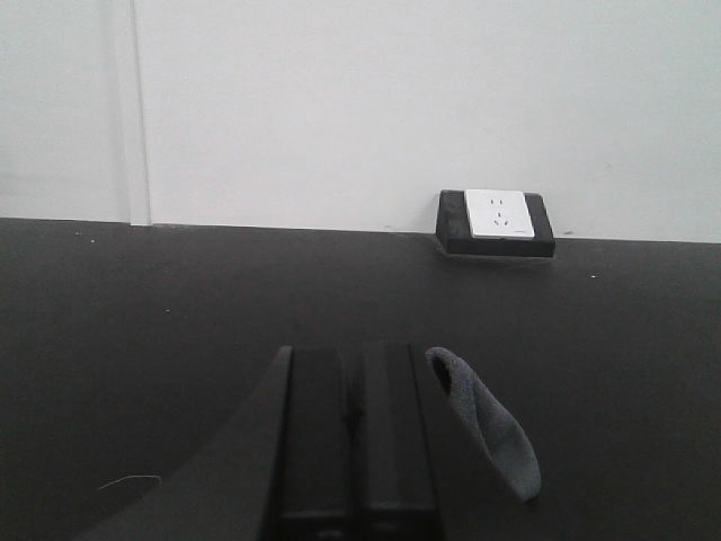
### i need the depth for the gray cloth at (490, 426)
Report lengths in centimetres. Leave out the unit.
35.1

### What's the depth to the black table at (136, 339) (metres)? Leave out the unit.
0.501

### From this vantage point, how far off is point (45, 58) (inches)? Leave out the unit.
28.8

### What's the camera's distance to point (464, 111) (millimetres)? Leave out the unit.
782

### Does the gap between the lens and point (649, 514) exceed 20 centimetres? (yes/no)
Yes.

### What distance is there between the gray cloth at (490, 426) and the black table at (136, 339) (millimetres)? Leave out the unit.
318

